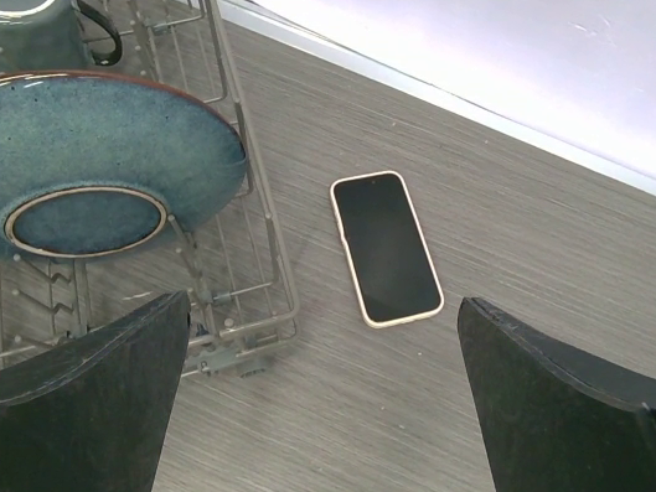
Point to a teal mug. (6, 3)
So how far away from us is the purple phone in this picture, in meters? This photo doesn't show any purple phone.
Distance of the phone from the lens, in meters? Approximately 0.459 meters.
